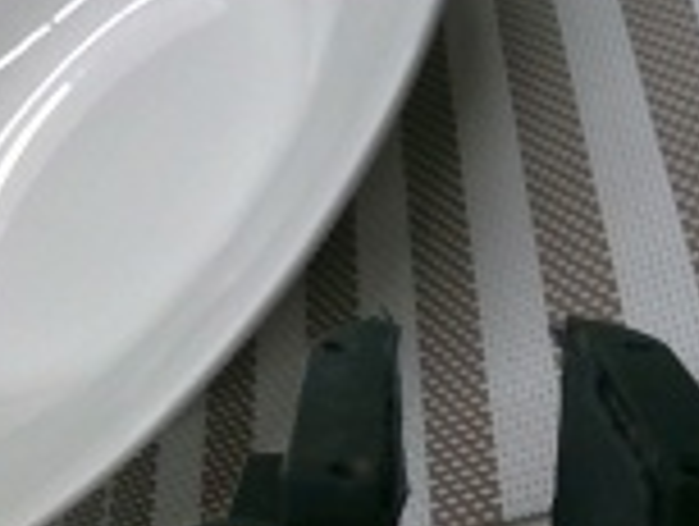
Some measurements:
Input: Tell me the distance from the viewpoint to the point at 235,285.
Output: 146 mm
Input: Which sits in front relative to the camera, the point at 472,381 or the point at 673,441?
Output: the point at 673,441
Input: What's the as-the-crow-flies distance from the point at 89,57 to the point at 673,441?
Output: 225 mm
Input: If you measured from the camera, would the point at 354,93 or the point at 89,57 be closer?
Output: the point at 354,93
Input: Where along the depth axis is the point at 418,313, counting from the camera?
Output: 166 mm
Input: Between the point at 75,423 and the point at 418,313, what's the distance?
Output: 58 mm
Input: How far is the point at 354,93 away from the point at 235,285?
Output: 34 mm
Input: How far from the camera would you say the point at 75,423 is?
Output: 159 mm
